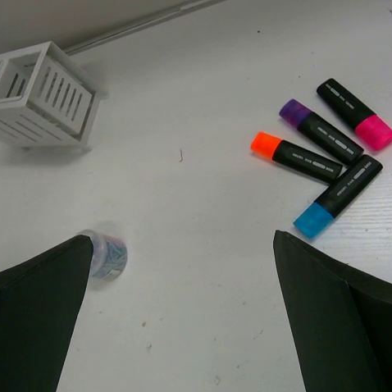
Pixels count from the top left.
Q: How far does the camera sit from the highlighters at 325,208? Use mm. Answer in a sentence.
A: The highlighters at 325,208 appears at a camera distance of 329 millimetres.
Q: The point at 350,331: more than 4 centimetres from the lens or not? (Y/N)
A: Y.
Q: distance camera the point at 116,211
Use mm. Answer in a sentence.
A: Seen from the camera, the point at 116,211 lies at a depth of 467 millimetres.
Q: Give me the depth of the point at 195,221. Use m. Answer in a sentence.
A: The point at 195,221 appears at a camera distance of 0.406 metres.
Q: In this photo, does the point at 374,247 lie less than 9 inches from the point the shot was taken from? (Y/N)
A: N.
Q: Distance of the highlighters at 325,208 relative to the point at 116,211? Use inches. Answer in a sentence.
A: Going straight from the point at 116,211 to the highlighters at 325,208 covers 11.1 inches.
